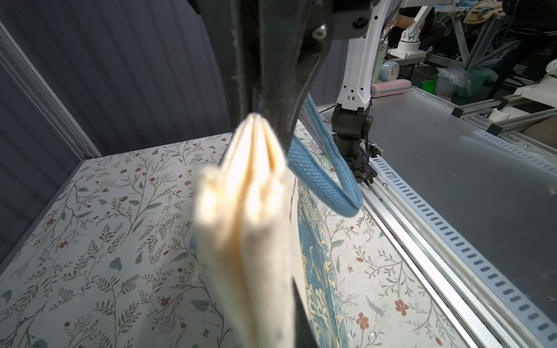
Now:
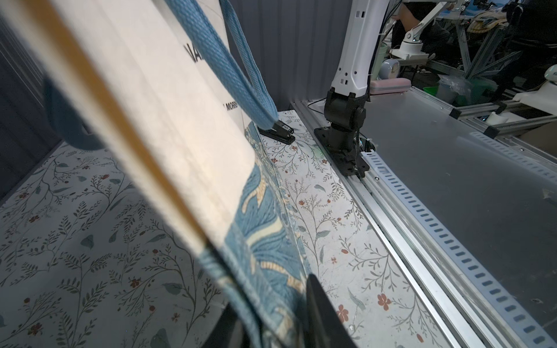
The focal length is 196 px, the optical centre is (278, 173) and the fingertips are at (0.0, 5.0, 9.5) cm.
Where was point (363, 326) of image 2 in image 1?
[383, 332]
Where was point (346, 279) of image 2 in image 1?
[364, 287]
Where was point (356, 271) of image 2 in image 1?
[373, 279]
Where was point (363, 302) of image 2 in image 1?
[382, 309]
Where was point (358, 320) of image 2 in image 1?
[378, 326]
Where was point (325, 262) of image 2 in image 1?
[342, 272]
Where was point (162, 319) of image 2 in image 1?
[194, 335]
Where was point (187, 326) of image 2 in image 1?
[218, 341]
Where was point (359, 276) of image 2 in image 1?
[376, 284]
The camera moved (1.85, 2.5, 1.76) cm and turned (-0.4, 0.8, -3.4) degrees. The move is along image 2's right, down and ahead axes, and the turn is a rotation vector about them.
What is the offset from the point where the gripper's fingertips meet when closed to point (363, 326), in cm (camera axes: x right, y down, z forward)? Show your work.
Match in image 1: (383, 332)
Lens distortion: small
Corrected for the turn = (383, 332) rotated by (0.4, -0.8, 3.4) degrees = (370, 334)
Shift in y = 334 - 326 = 8 px, too small to triangulate
Depth by eye ≈ 25.7 cm
Right of the camera ≈ 11.1 cm
Down from the camera ≈ 18.9 cm
From the fingertips = (right, down, depth) - fingertips = (11.1, 18.9, 25.7) - (0.0, 5.0, 9.5) = (11.1, 13.9, 16.2) cm
Would closing now pinch that exact spot? no
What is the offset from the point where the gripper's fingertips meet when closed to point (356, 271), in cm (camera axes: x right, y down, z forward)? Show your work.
Match in image 1: (373, 279)
Lens distortion: small, but non-square pixels can throw off triangulation
Depth by eye ≈ 30.6 cm
Right of the camera ≈ 12.3 cm
Down from the camera ≈ 14.5 cm
From the fingertips = (right, down, depth) - fingertips = (12.3, 14.5, 30.6) - (0.0, 5.0, 9.5) = (12.3, 9.5, 21.1) cm
Would closing now pinch that exact spot? no
